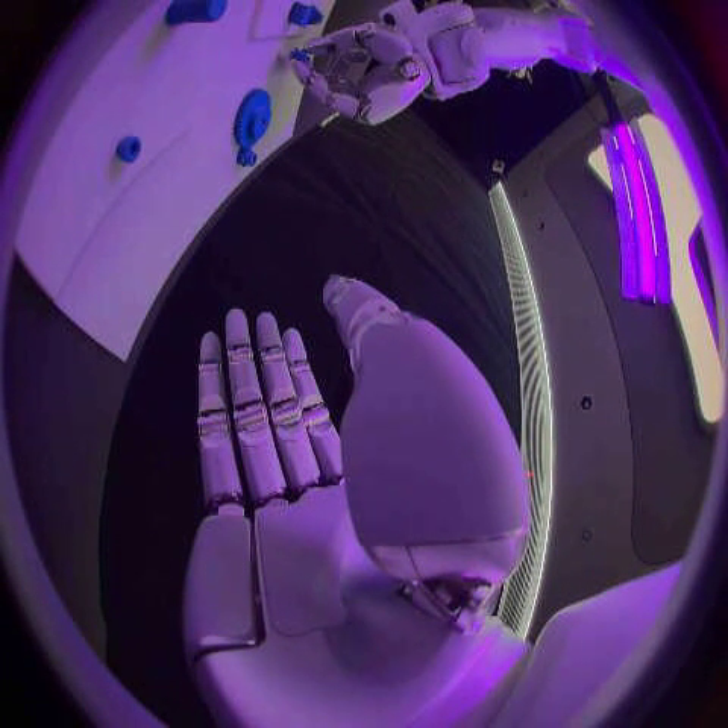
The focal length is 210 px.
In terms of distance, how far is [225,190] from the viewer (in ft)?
0.60

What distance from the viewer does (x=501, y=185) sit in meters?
1.82

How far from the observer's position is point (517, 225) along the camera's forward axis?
1.64 metres

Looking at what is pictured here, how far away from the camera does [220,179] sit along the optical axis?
0.538 feet

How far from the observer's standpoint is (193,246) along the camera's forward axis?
0.568 ft

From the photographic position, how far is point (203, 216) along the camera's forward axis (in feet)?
0.56

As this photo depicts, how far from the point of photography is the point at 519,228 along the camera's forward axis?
1.63 meters

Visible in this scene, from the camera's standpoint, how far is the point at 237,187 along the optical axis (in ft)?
0.67
